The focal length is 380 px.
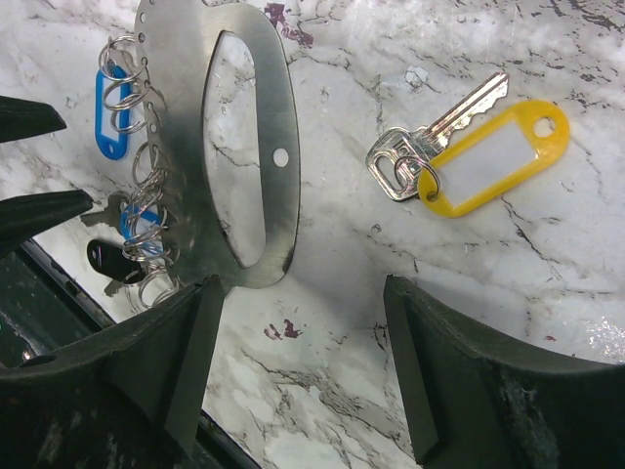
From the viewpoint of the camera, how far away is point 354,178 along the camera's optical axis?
15.0cm

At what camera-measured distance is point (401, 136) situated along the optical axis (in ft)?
0.45

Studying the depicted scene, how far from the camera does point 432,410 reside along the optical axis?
3.64 inches

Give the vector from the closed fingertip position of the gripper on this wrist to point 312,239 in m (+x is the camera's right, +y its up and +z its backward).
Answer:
(0.004, 0.018, -0.017)

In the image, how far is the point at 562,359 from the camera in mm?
69

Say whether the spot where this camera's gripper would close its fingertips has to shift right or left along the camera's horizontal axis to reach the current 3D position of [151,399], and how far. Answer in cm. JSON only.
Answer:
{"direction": "left", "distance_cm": 3.3}

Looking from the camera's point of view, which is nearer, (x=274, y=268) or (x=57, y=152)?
(x=274, y=268)

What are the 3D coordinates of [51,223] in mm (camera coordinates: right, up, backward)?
(-109, 6, -156)

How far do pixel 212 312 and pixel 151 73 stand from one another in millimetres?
122

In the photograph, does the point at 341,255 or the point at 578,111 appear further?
the point at 341,255

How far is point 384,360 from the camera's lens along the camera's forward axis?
164 mm

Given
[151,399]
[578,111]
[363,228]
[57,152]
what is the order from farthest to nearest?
[57,152]
[363,228]
[578,111]
[151,399]

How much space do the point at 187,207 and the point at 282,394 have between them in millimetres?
107

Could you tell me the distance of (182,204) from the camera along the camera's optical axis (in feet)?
0.64

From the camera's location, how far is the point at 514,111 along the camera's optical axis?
0.389ft

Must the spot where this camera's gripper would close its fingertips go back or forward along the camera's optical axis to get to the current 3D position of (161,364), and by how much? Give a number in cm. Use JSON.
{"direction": "back", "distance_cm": 5.4}

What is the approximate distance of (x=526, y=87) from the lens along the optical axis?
0.12 meters

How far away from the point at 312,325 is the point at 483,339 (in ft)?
0.34

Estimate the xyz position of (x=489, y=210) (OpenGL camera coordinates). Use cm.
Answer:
(6.0, 0.9, -13.0)

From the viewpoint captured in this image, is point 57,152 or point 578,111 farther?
point 57,152

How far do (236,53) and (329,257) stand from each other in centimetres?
9.4

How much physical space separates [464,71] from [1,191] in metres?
0.32

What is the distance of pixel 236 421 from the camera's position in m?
0.22

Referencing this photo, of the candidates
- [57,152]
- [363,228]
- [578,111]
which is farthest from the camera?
[57,152]

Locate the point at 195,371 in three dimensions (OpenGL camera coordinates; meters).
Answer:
(-0.038, -0.042, -0.120)

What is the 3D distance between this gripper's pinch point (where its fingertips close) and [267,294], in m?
0.04

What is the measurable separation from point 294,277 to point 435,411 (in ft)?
0.31
